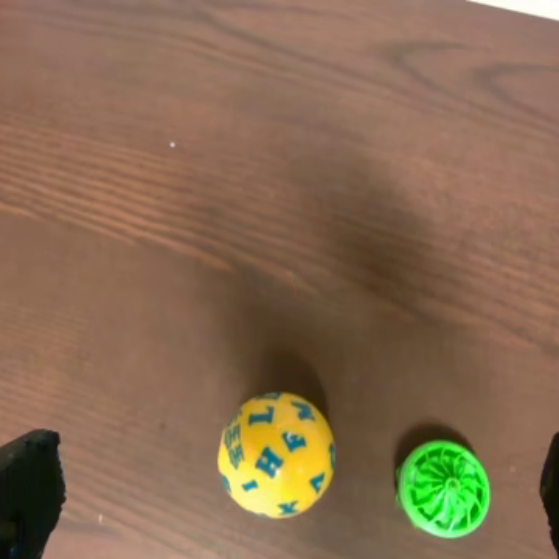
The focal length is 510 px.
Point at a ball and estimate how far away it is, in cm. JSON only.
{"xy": [277, 460], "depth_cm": 25.2}
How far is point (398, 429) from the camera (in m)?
0.324
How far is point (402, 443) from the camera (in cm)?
32.1
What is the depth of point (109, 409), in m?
0.322
